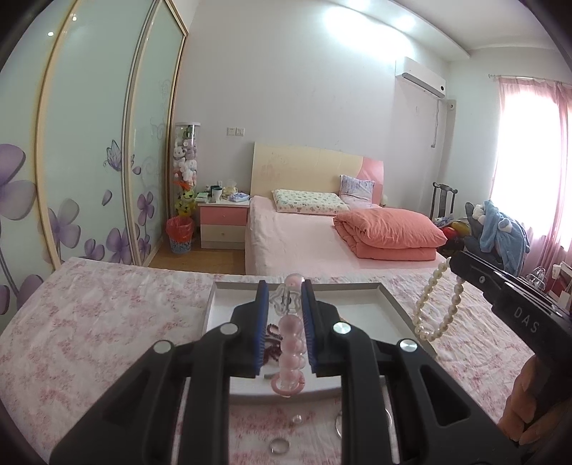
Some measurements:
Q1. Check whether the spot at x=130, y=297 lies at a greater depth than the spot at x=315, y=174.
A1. No

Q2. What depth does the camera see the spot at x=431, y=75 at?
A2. 6 feet

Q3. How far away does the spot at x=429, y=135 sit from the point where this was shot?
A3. 8 feet

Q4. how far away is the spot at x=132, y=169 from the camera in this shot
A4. 4 feet

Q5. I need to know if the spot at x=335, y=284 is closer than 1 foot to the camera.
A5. No

